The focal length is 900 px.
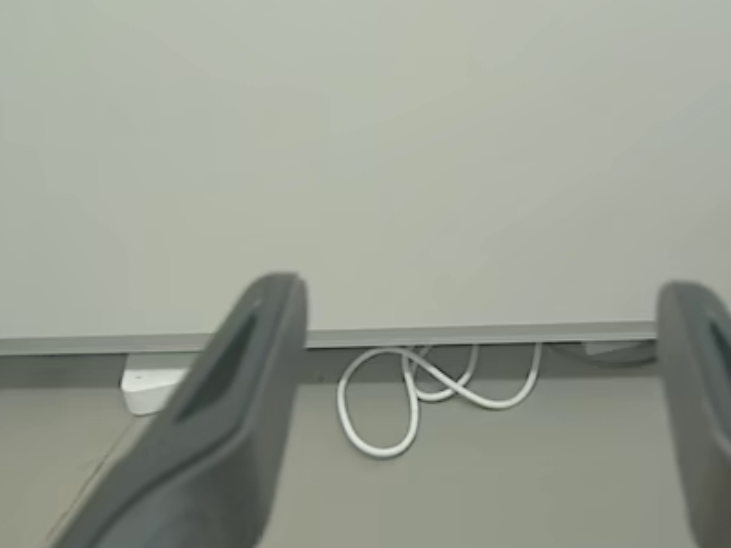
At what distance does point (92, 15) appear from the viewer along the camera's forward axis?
738mm

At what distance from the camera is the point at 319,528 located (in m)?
0.76

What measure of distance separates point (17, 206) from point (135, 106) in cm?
17.2

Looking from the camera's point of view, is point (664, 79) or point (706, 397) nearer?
point (706, 397)

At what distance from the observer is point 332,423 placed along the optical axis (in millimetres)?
870

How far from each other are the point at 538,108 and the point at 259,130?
0.23m

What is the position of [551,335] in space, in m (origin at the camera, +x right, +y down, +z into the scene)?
(0.169, 0.057, 0.807)

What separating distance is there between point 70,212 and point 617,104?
499 mm

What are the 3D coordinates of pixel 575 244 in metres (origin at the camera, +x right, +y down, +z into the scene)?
(0.178, -0.025, 0.750)

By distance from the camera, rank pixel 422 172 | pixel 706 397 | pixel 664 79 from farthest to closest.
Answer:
1. pixel 422 172
2. pixel 664 79
3. pixel 706 397

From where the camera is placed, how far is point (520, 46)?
2.183ft

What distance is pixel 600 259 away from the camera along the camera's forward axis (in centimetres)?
75.0

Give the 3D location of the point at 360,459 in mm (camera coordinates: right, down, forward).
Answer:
(-5, 169, 822)

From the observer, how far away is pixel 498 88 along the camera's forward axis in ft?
2.26

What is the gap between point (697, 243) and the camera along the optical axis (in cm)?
72.0

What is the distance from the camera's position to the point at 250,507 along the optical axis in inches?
3.46

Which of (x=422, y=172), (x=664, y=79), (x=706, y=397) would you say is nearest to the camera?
(x=706, y=397)

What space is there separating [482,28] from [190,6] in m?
0.23

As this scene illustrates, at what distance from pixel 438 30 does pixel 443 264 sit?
0.21 meters

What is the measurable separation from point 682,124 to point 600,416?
28.2 cm

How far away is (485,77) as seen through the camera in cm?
68.7

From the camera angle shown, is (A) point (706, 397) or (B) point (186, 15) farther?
(B) point (186, 15)
